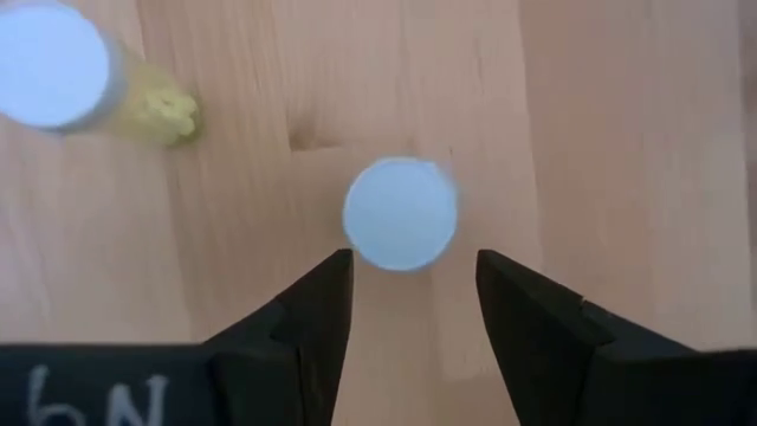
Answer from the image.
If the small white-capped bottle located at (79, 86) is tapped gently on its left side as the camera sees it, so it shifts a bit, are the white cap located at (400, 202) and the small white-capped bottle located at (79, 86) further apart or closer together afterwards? Closer together.
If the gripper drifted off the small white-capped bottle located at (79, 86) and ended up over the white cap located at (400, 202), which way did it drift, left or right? Right.
